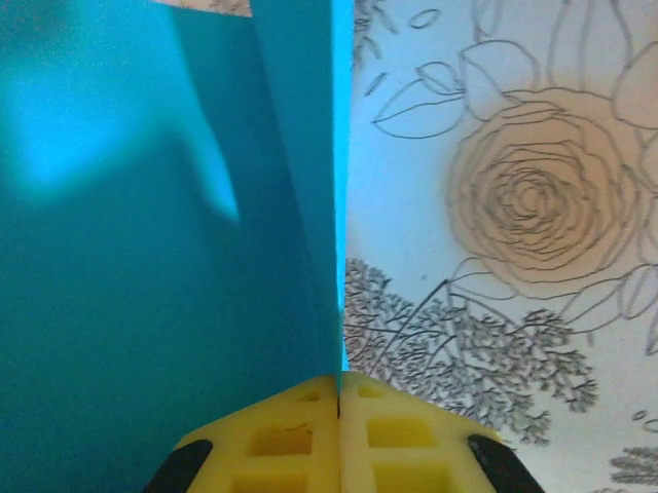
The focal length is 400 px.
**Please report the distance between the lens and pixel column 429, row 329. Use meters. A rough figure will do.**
0.11 m

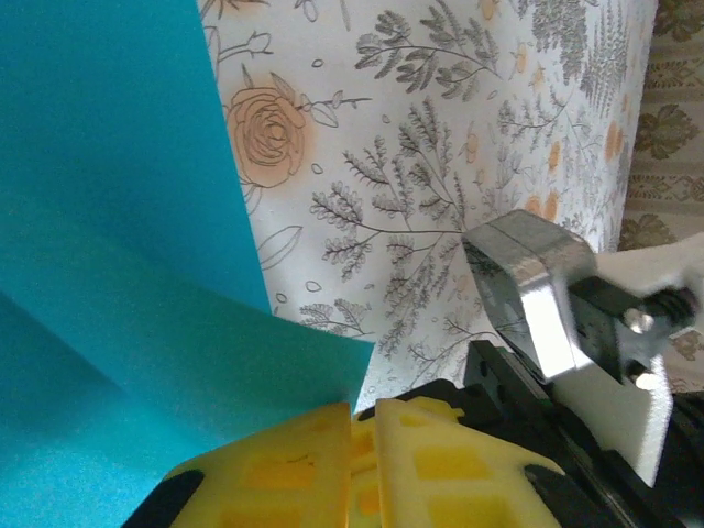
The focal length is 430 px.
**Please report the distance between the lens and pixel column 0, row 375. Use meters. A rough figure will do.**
0.08 m

